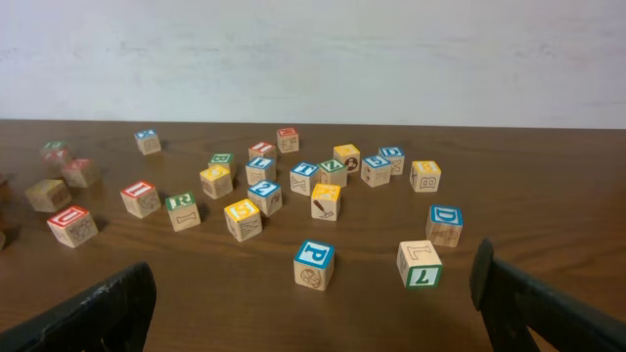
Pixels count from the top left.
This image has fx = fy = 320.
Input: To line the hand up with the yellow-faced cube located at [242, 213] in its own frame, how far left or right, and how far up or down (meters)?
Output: The sideways and vertical offset from the gripper's axis to the yellow-faced cube located at [242, 213] is 0.074 m to the left and 0.110 m down.
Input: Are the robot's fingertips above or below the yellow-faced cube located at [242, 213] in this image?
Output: The robot's fingertips appear below the yellow-faced cube located at [242, 213] in the image.
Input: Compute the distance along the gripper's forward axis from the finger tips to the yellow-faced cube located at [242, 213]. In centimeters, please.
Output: About 22.2 cm, forward only.
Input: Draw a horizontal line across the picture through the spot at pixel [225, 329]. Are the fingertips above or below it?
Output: In the picture, the fingertips are above the spot at pixel [225, 329].
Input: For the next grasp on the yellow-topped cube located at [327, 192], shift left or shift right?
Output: It's right for the yellow-topped cube located at [327, 192].
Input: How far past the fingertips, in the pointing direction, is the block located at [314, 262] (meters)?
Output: Approximately 0.153 m.
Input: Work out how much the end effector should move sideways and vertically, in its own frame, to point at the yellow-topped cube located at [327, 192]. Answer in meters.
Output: Move 0.018 m to the right and 0.101 m down.
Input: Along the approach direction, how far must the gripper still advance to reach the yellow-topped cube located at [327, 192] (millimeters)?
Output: Something like 257 mm.
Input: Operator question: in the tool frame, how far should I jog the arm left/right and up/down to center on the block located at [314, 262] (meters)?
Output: To center the block located at [314, 262] on the tool axis, the gripper moves 0.003 m to the right and 0.117 m down.
